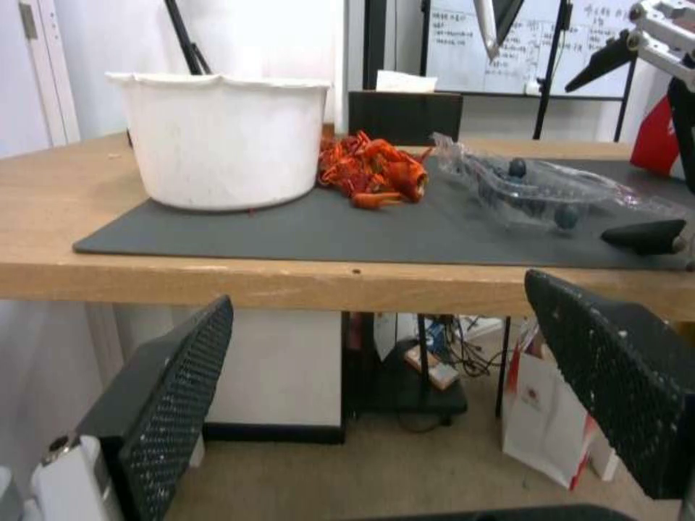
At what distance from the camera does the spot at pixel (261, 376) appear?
42.8 inches
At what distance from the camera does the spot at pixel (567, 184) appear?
12.7 inches
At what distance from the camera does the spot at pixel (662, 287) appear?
9.4 inches
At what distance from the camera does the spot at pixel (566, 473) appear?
40.6 inches
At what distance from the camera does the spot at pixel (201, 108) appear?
11.4 inches
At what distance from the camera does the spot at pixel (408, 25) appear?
94.7 inches
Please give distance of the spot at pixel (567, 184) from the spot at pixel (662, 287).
4.2 inches
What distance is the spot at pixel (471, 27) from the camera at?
90.3 inches
